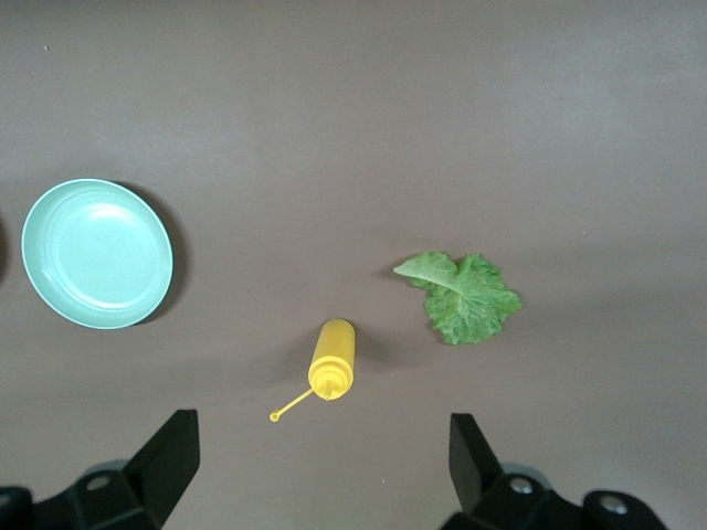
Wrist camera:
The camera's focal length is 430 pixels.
Is this statement false or true: the yellow squeeze bottle at (333, 361) is not to the left of the green lettuce leaf? Format: JSON
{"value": "false"}
In which direction, right or left, would the green lettuce leaf travel across the frame if it were taken away from the middle? Format: JSON
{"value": "right"}
